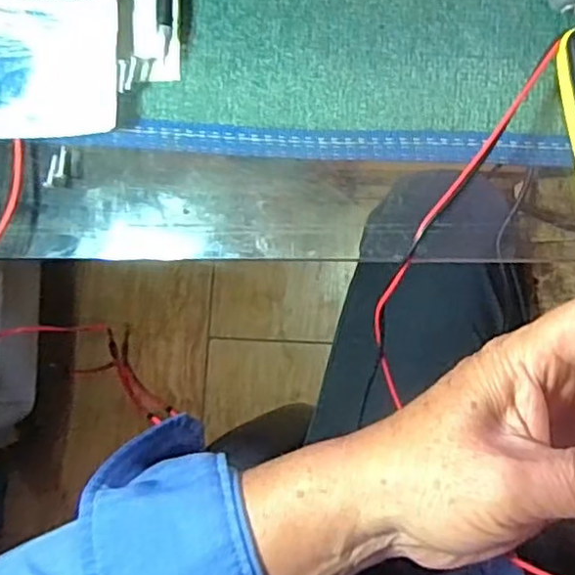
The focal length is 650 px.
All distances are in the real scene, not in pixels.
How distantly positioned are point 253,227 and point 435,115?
4.10 inches

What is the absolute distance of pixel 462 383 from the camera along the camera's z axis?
0.897 feet

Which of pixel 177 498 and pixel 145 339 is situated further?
pixel 145 339

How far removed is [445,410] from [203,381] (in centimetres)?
82.3

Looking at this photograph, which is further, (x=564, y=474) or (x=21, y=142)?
(x=21, y=142)

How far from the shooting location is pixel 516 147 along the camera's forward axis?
292 millimetres

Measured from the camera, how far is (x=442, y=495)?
10.10 inches

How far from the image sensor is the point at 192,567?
0.972 ft

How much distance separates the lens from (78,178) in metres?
0.342

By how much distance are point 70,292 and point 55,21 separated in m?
0.800

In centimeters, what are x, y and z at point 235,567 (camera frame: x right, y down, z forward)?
(-1.8, 11.2, 29.5)

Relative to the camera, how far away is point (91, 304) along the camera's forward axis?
111.5cm

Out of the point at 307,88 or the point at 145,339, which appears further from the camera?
the point at 145,339

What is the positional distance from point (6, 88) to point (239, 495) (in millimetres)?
222

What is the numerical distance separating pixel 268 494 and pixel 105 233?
146 mm

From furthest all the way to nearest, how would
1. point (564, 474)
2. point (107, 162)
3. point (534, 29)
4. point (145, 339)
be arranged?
point (145, 339) → point (107, 162) → point (534, 29) → point (564, 474)

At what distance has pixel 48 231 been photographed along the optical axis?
1.142 feet

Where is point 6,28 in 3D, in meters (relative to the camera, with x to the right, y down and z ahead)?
(-0.134, -0.128, 0.326)

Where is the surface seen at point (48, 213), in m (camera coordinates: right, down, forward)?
(-0.116, -0.040, 0.346)

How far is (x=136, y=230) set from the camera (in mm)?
333

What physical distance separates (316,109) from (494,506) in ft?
0.636

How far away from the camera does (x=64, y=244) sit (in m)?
0.346

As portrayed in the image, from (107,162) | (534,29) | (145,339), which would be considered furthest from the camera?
(145,339)
